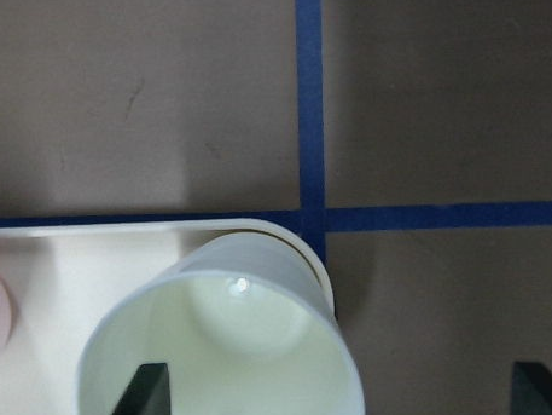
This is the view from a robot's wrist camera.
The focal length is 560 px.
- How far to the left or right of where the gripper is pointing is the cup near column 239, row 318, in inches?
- Left 1.5 in
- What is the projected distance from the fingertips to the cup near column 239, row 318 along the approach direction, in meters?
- About 0.071 m
